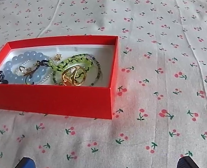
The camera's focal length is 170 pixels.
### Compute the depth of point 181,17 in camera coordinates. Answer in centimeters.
Somewhere near 33.8 cm.

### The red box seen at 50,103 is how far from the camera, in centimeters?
About 18.7 cm from the camera.

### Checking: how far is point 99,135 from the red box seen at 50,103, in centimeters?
6.7 cm or so.

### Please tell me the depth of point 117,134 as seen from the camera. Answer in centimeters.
Roughly 17.7 cm from the viewpoint.

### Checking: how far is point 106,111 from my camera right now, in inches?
I'd say 7.3 in.

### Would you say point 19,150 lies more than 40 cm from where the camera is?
No.

